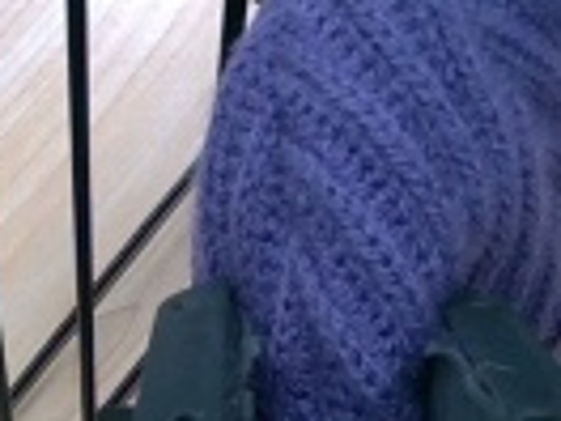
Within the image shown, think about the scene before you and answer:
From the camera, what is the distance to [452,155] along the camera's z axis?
10.0 centimetres

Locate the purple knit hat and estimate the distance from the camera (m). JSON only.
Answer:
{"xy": [461, 116], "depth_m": 0.101}

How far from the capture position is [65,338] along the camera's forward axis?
299 millimetres

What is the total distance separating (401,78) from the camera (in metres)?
0.101

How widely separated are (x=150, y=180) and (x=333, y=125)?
0.755 feet

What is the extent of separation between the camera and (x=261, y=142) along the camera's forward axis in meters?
0.103

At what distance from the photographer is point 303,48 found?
0.338 ft

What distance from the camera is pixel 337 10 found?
10.4 centimetres

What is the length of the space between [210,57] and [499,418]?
0.285m

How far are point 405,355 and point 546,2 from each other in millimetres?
44

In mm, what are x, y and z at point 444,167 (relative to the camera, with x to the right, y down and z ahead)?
(17, -4, 99)

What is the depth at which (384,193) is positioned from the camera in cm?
9.7

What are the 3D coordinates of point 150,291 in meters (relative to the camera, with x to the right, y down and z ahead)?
(-0.043, 0.027, 0.303)

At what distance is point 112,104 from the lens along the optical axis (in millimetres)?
346
